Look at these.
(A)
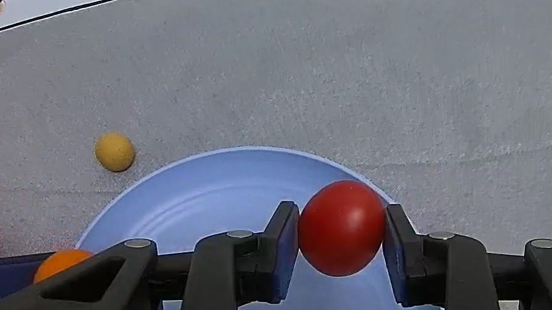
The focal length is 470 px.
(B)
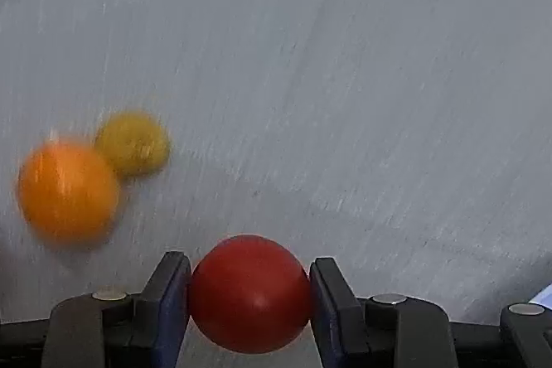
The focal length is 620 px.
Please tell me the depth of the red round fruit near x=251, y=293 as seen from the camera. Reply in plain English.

Seen from the camera, the red round fruit near x=251, y=293 lies at a depth of 130 millimeters.

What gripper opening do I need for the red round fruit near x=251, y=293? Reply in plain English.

In reality, the red round fruit near x=251, y=293 is 28 millimeters wide.

